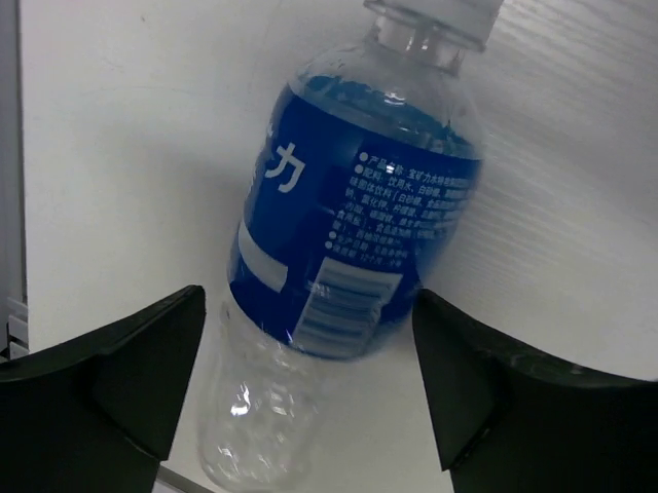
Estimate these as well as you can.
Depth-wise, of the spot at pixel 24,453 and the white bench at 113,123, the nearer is the spot at pixel 24,453.
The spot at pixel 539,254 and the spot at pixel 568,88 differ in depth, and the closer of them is the spot at pixel 568,88.
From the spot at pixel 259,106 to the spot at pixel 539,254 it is twelve centimetres.
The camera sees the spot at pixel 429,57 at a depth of thirteen centimetres.
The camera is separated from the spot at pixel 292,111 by ten centimetres.
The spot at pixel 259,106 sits fifteen centimetres from the camera.
